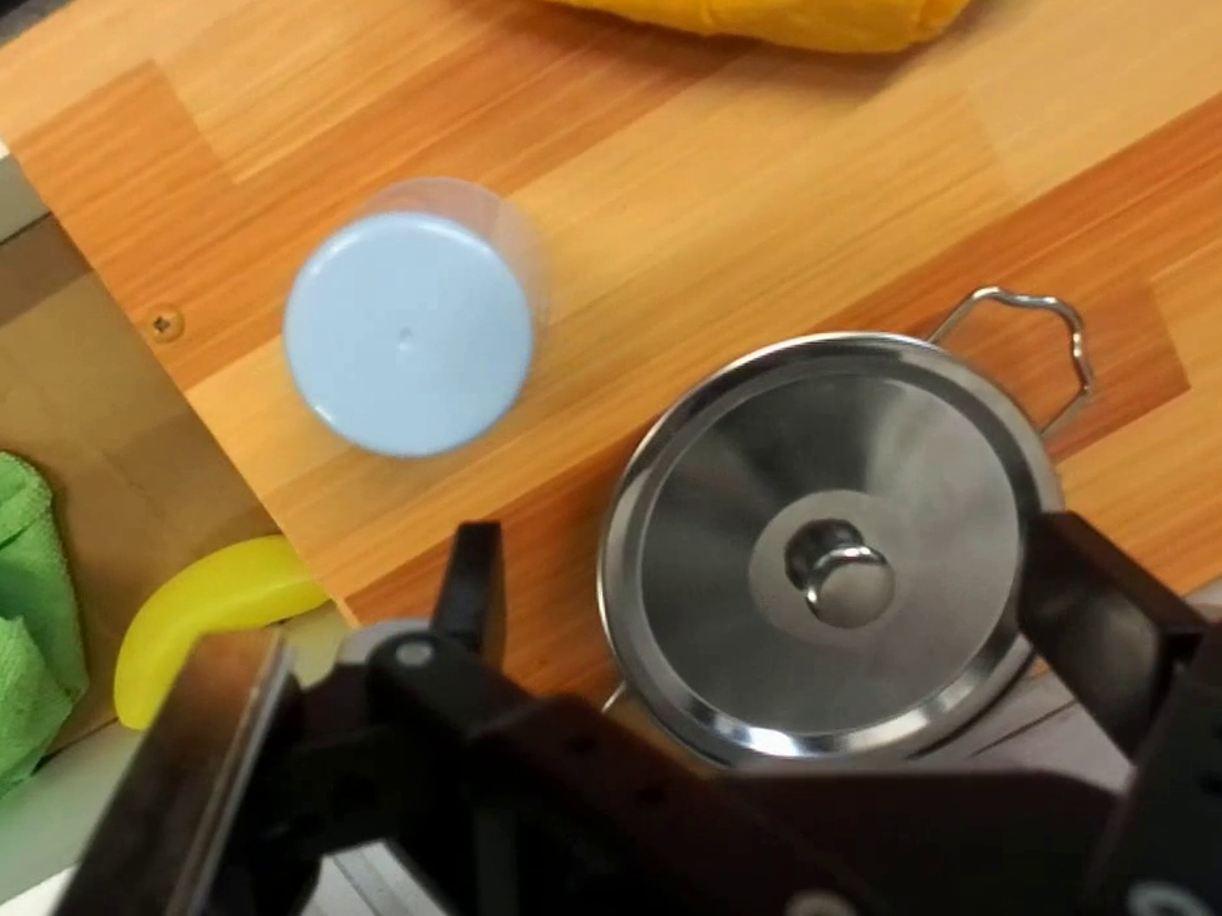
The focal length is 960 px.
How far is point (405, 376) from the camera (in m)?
0.156
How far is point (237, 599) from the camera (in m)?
0.330
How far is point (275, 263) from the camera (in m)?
0.219
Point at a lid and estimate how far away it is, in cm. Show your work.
Position in the image: (411, 329)
Edges: (321, 247), (494, 421)
Apparent size = sqrt((494 - 321)^2 + (421 - 247)^2) = 245 px
Real size: about 3.8 cm
Distance from the camera = focal length * real size / apparent size = 960 * 3.8 / 245 = 14.9 cm
